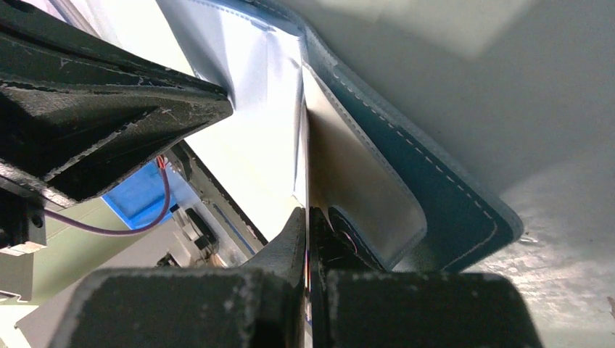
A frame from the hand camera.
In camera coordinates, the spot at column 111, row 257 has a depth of 191.8 cm.
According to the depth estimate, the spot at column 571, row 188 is 6.5 cm from the camera.
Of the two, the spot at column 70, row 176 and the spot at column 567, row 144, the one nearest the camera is the spot at column 567, row 144.
